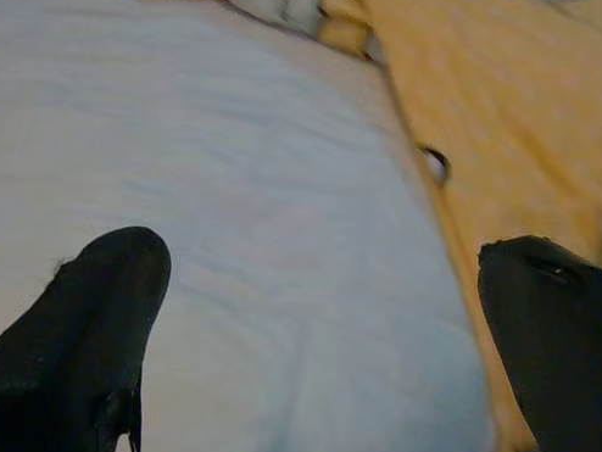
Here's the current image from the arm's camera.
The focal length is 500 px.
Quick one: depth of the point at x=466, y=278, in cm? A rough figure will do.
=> approx. 34 cm
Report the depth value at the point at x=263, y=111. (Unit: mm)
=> approx. 455 mm
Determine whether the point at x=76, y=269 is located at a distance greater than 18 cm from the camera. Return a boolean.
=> false
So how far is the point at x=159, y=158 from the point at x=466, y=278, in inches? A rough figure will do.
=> approx. 10 in
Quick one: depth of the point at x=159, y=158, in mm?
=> approx. 419 mm
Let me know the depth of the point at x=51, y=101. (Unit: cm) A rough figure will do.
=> approx. 48 cm
